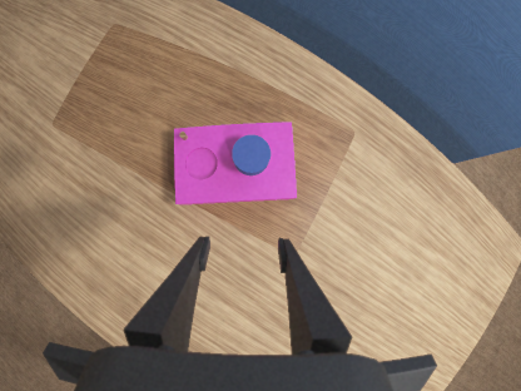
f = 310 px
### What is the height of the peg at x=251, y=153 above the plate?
3 cm

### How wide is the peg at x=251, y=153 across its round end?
4 cm

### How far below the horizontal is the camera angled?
86°

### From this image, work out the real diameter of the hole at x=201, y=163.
4 cm

